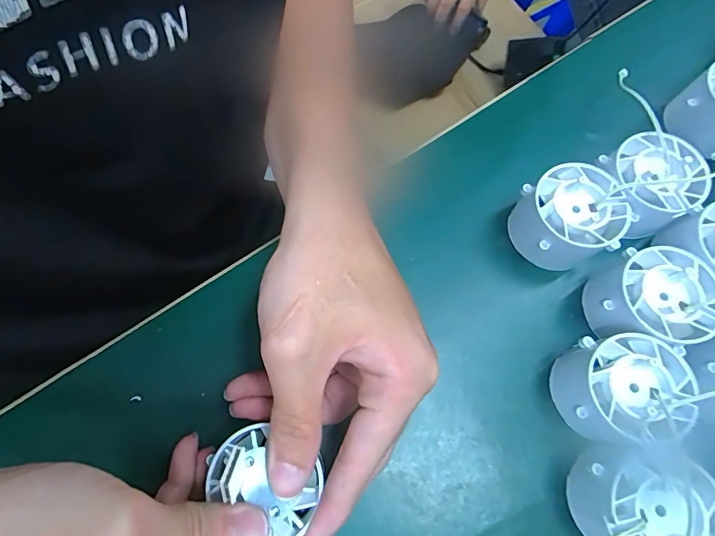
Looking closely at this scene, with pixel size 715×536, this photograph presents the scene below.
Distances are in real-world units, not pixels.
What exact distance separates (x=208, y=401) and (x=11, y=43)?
17.3cm

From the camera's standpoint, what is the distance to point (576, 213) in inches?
9.58

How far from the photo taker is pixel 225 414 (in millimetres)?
221

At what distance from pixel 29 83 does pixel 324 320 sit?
130 millimetres

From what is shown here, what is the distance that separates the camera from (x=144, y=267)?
23.7 centimetres

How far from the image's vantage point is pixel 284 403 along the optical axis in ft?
0.543

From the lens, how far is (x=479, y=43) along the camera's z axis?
755mm

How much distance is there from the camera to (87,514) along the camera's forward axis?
12.5 centimetres

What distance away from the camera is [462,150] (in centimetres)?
31.1

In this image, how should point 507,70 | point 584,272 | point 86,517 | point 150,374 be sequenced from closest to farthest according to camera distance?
1. point 86,517
2. point 150,374
3. point 584,272
4. point 507,70

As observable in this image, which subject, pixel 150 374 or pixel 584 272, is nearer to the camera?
pixel 150 374

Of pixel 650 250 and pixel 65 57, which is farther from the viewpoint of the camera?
pixel 650 250

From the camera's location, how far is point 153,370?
226mm

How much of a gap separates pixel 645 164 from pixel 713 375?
0.112 m

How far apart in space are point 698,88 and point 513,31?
565 mm

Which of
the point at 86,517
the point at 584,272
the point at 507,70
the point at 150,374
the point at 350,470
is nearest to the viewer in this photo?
the point at 86,517

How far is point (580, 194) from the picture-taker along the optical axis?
9.62 inches

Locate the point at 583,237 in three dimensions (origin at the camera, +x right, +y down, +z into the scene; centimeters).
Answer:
(12.0, -1.6, 24.2)

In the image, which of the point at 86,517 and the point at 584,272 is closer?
the point at 86,517

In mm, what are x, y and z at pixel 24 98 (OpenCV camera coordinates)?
(-114, -58, 140)

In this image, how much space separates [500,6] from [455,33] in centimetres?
11.4

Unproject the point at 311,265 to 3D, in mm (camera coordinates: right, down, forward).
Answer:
(-18, -1, 170)
